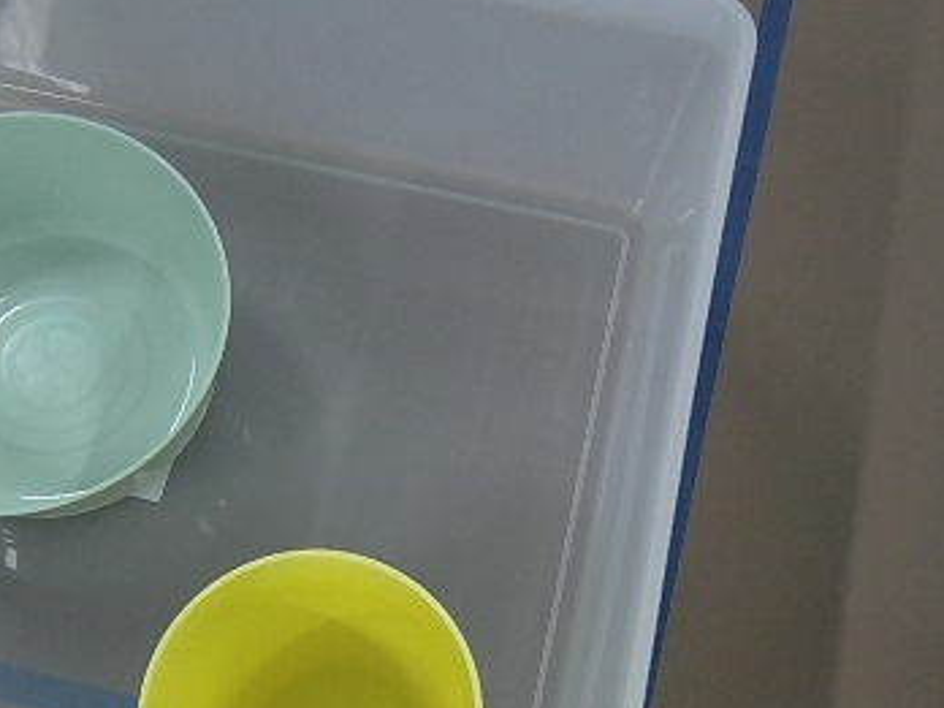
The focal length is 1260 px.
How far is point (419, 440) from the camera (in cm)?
38.8
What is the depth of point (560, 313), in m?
0.401
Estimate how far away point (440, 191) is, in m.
0.409
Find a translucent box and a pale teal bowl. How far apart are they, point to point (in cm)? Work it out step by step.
Translucent box: at (454, 147), depth ≈ 39.6 cm
Pale teal bowl: at (9, 307), depth ≈ 39.0 cm
Offset in the image plane ≈ 14.7 cm
Depth offset = 39.6 - 39.0 = 0.6 cm
Straight-line distance = √(offset in the image plane² + depth offset²) = √(14.7² + 0.6²) = 14.7 cm
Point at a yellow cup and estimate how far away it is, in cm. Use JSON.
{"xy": [310, 701], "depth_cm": 36.1}
